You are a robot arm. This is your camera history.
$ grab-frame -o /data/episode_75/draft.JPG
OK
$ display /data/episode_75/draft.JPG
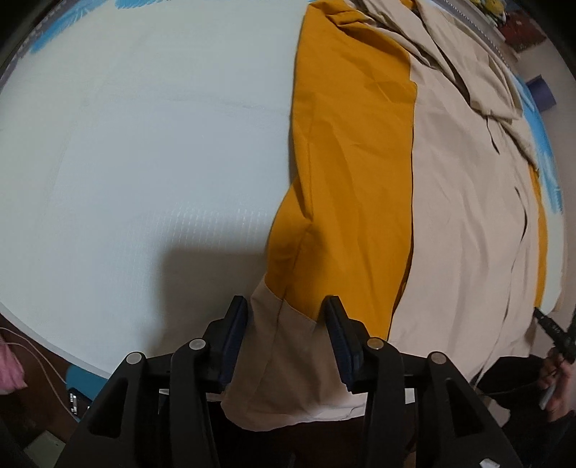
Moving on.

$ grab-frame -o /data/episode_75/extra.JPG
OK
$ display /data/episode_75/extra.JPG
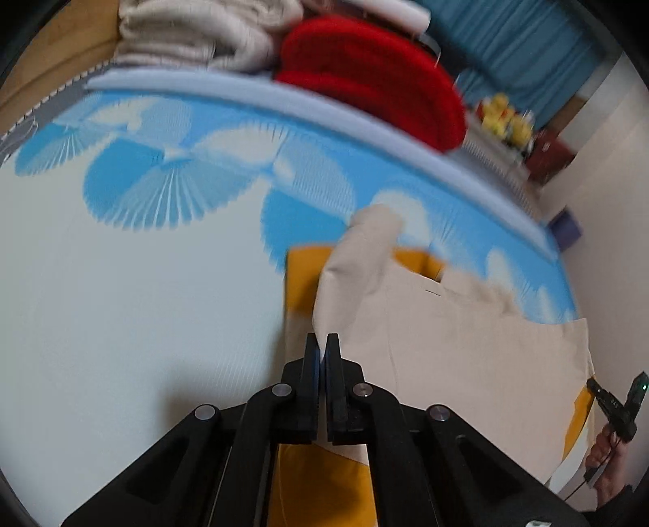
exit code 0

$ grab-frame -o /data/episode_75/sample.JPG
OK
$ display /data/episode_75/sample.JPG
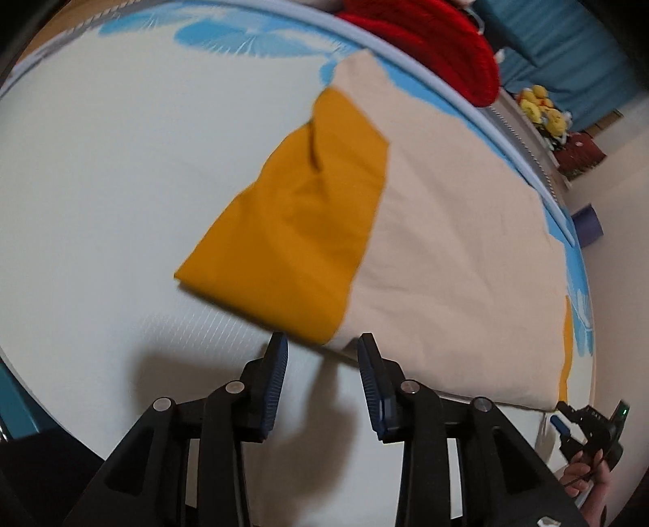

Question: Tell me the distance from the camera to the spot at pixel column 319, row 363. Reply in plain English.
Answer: 6.1 in from the camera.

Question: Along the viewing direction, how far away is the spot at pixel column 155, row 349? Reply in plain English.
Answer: Maybe 4.6 in.

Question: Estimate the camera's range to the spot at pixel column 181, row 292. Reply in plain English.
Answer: 5.3 in from the camera.

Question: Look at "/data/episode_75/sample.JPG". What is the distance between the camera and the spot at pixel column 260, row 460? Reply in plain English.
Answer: Somewhere near 4.7 in.

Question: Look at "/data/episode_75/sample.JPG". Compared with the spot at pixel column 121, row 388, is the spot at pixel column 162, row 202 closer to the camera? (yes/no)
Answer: No.

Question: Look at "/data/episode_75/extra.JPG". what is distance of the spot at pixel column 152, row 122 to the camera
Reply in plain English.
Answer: I'd say 11.5 in.

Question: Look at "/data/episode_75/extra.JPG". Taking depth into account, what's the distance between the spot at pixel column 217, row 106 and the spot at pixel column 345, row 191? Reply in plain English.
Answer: About 12.2 in.

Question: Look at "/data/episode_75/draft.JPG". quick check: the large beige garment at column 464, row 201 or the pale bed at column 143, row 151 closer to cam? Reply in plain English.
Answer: The pale bed is closer to the camera.

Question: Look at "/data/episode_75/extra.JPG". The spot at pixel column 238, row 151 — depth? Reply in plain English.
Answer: The depth is 12.9 in.

